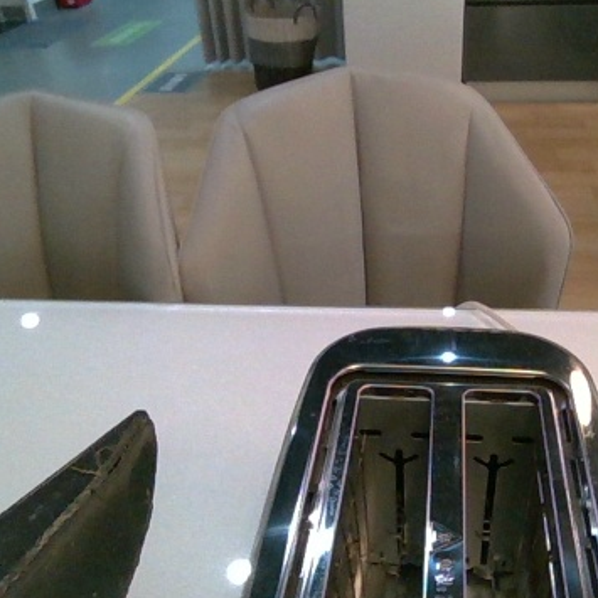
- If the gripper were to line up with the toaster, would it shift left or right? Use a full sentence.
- For alignment with the toaster, the direction of travel is right.
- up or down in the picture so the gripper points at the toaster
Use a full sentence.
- To be aimed dead at the toaster, I should move in my camera view down.
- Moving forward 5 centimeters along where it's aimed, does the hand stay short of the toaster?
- Yes.
